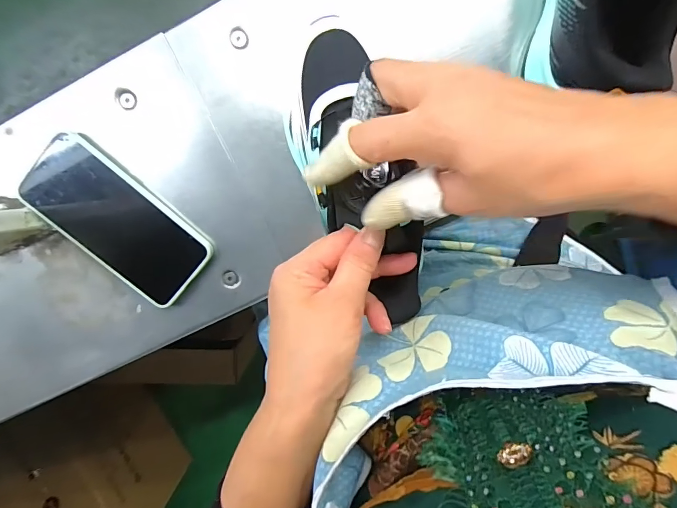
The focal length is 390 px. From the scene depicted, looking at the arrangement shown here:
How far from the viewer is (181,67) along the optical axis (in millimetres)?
328

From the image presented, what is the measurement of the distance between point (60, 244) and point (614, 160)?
41.9 cm

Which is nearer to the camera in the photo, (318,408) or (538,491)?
(538,491)

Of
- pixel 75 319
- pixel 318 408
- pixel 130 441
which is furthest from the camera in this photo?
pixel 130 441

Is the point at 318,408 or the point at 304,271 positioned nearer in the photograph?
the point at 318,408

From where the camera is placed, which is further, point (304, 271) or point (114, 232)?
point (114, 232)

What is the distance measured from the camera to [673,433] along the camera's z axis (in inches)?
4.99

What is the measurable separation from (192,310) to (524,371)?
290mm

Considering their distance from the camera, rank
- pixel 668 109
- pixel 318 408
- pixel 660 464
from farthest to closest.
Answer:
pixel 318 408 → pixel 668 109 → pixel 660 464

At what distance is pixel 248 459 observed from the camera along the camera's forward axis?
213 mm

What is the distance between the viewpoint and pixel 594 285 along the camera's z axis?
24.7 cm

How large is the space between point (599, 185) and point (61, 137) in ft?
1.266

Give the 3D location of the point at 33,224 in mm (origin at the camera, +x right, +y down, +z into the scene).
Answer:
(-263, -25, 339)

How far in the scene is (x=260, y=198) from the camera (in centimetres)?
34.3

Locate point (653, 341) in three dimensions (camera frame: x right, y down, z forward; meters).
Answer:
(0.146, 0.040, 0.179)

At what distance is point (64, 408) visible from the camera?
83.5 centimetres

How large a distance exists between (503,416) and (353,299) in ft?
0.304

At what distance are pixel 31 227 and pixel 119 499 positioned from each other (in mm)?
862

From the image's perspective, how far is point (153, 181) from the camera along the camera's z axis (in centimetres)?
34.7

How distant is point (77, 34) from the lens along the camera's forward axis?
1.113 feet

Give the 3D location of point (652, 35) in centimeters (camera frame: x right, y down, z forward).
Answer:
(19.8, -13.8, 24.5)

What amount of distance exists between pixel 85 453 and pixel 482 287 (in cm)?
99.3

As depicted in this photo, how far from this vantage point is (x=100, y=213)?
13.40 inches
